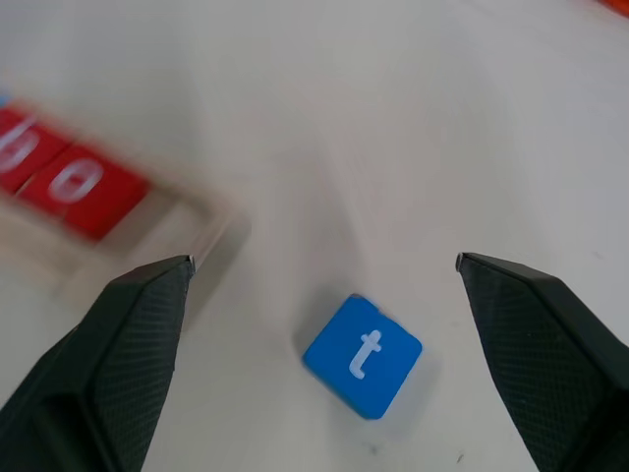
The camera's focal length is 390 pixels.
The camera depth at pixel x=143, y=321 is 7.2 cm.
From the lens, pixel x=584, y=352 is about 6.0 cm away.
In camera coordinates, pixel x=28, y=209 has a depth of 14.9 cm.
Pixel x=316, y=453 is at a depth of 13.1 cm.
